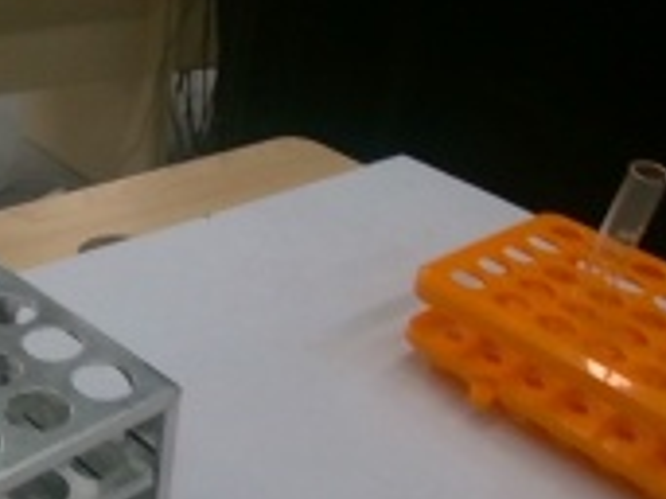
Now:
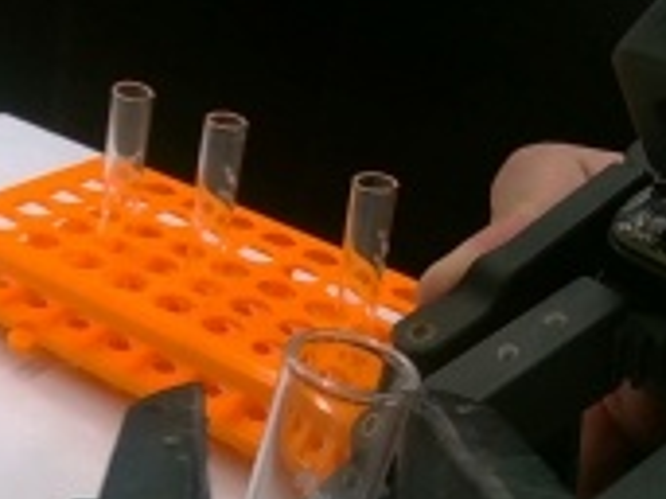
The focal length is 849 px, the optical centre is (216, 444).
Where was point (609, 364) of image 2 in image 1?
out of view
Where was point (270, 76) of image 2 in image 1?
[623, 106]
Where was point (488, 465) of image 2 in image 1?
on the gripper
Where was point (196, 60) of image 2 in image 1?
[541, 88]
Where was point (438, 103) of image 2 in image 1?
out of view
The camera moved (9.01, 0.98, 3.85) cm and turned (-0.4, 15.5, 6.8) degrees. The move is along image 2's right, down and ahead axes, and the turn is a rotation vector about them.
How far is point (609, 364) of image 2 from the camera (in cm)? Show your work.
Same point in image 1: out of view, so can't triangulate
Depth ≈ 14.2 cm
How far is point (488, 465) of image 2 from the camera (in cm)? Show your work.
Same point in image 1: it moves with the camera, so can't triangulate
Depth ≈ 8.2 cm
